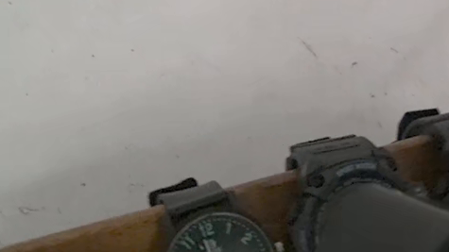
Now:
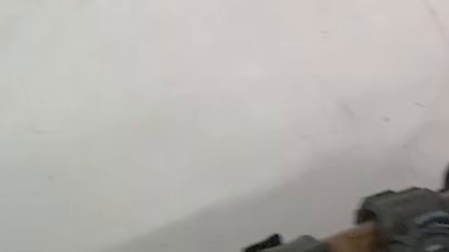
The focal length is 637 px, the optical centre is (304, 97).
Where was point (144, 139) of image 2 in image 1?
[74, 67]
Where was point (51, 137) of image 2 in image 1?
out of view
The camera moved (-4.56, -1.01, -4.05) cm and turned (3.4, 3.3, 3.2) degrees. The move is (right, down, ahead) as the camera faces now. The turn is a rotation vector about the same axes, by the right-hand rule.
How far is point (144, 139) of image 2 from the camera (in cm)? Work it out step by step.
Same point in image 1: (74, 67)
Lens distortion: small
Corrected for the turn = (74, 67) rotated by (-3.4, -3.3, -3.2) degrees = (31, 119)
Shift in x = 31 − 144 = -113 px
Pixels from centre = 31 − 304 = -273 px
Depth = (focal length × move right − pixels from centre × move ahead) / shift = (637 × (-4.56) − (-273) × (-4.05)) / (-113) = (-2904.72 − 1105.65) / (-113) = -4010.37 / (-113) = 35.5 cm
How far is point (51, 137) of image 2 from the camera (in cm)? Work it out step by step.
Same point in image 1: out of view, so can't triangulate
Estimated depth ≈ 34.2 cm
